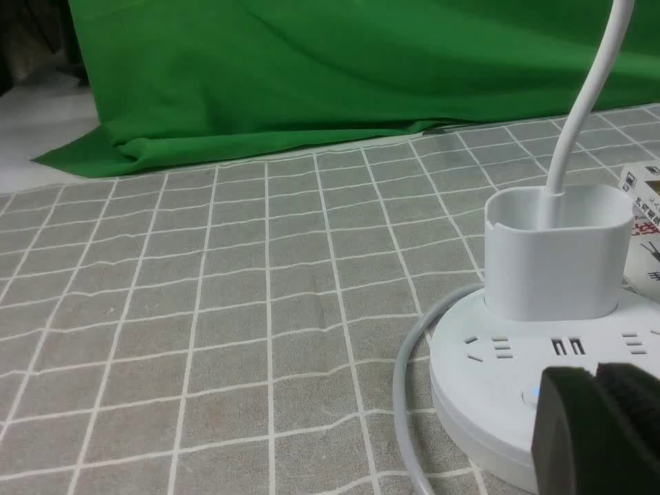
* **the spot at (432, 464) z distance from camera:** 11.2 in
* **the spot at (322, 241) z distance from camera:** 18.4 in
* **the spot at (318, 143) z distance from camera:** 24.7 in
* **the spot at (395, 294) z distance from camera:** 15.7 in
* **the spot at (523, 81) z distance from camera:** 24.1 in
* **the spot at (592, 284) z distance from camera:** 11.8 in
